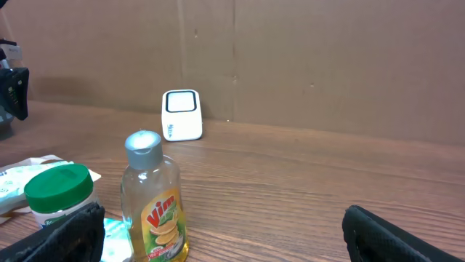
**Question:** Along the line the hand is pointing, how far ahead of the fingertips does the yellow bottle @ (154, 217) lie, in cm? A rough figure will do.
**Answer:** 10 centimeters

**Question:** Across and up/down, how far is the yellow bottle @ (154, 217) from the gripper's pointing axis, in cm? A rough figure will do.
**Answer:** 7 centimeters to the left; 10 centimeters down

